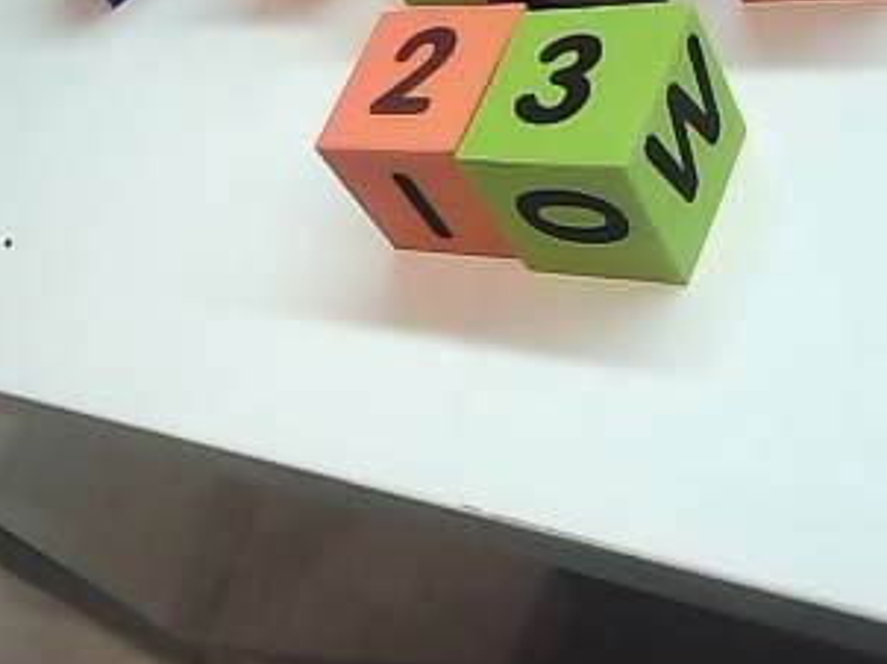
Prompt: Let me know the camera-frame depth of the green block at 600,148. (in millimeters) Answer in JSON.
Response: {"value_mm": 321}

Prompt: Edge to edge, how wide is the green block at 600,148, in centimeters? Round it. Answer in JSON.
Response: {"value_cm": 7}

